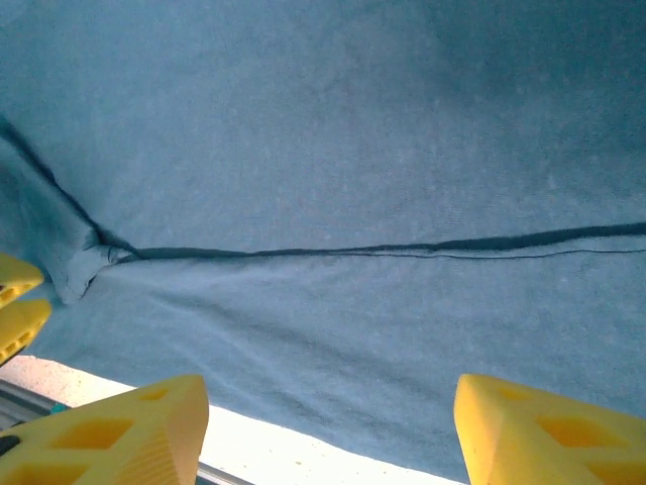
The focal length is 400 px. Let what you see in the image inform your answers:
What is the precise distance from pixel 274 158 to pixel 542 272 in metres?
0.145

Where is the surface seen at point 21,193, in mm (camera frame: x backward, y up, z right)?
(-351, 48, -272)

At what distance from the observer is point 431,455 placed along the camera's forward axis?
0.691 feet

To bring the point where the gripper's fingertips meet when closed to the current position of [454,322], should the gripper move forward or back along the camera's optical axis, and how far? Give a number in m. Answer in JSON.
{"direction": "forward", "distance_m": 0.096}

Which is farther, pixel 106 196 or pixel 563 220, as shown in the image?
pixel 106 196

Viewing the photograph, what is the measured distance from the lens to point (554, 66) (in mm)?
148

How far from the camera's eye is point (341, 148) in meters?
0.199

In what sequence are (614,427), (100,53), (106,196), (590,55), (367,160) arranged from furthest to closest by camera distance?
(106,196), (100,53), (367,160), (590,55), (614,427)

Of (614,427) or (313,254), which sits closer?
(614,427)

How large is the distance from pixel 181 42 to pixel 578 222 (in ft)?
0.766

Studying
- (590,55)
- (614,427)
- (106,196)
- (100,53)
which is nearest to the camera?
(614,427)

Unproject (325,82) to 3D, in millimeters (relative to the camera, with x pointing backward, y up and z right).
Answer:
(-196, 82, 1)

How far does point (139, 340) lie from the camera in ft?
1.065

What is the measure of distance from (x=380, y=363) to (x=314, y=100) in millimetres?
143

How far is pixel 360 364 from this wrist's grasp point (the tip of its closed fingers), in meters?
0.133

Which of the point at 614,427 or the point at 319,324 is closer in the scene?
the point at 614,427

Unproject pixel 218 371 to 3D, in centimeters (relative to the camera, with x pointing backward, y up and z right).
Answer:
(-28.3, -9.0, -7.6)

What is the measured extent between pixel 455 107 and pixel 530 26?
0.126ft

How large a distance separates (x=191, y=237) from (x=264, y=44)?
131 millimetres

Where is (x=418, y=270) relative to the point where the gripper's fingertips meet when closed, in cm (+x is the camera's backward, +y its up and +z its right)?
(-9.9, 2.3, 4.4)

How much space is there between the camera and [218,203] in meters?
0.249

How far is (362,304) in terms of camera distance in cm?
21.3

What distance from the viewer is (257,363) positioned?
0.858ft

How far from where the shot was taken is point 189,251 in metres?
0.272

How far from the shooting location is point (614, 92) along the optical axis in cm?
14.1

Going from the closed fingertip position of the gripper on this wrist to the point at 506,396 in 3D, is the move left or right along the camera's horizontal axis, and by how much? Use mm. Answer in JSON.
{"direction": "right", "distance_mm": 34}

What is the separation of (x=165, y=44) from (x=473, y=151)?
19.8 cm
